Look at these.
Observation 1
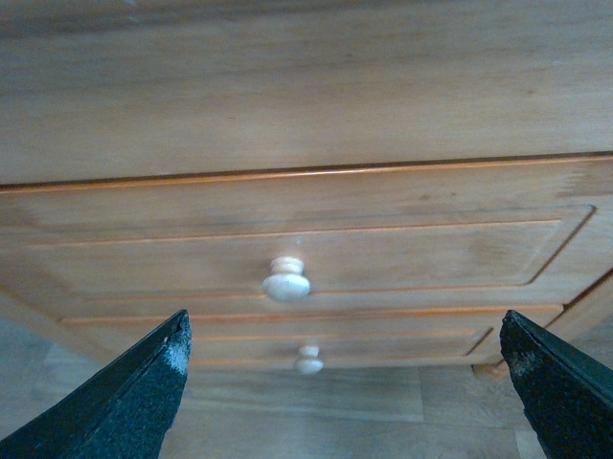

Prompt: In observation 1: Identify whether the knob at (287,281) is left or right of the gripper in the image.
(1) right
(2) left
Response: 2

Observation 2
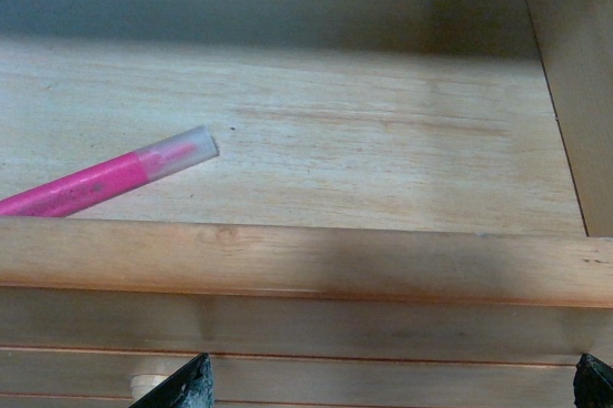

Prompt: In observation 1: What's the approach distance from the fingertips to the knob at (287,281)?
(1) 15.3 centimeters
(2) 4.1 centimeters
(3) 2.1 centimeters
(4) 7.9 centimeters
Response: 4

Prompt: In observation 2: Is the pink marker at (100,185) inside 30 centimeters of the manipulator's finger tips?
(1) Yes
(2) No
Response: 1

